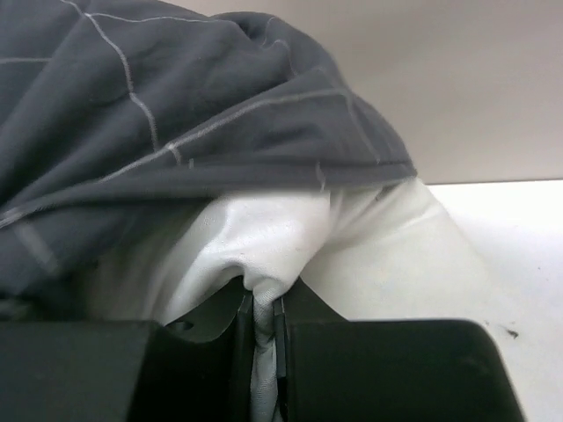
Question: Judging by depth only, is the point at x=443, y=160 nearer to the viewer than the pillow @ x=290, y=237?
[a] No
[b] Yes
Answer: [a] No

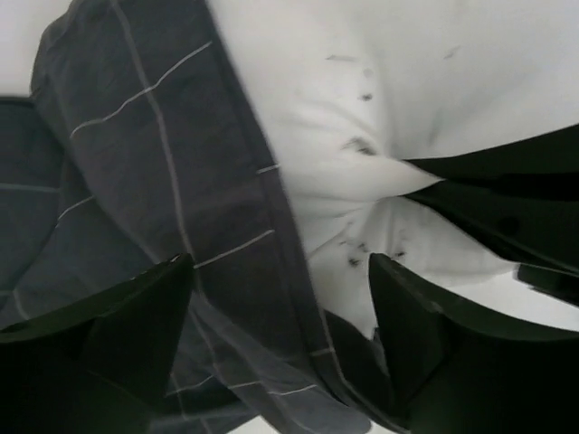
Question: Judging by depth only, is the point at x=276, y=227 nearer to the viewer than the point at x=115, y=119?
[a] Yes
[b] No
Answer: [a] Yes

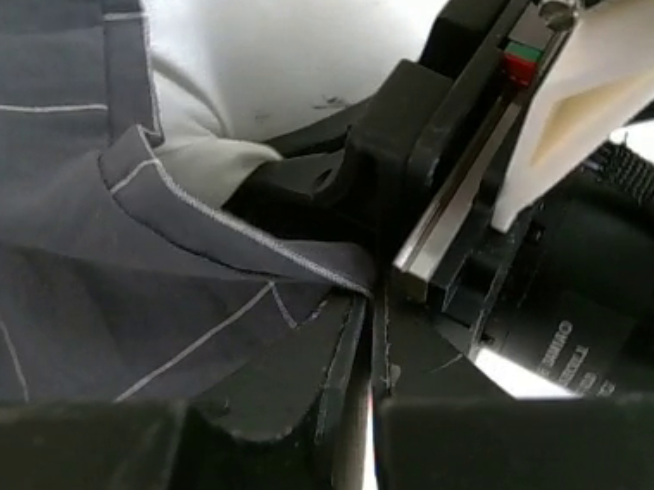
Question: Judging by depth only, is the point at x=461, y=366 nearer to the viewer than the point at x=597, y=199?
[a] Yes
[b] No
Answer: [a] Yes

